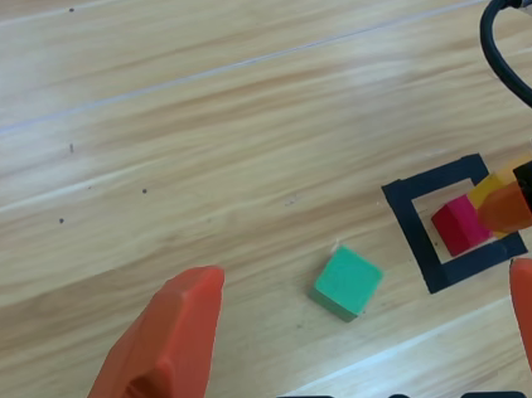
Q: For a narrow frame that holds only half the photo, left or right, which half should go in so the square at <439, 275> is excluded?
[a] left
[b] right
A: a
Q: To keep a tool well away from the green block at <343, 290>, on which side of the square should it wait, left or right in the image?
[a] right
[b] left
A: a
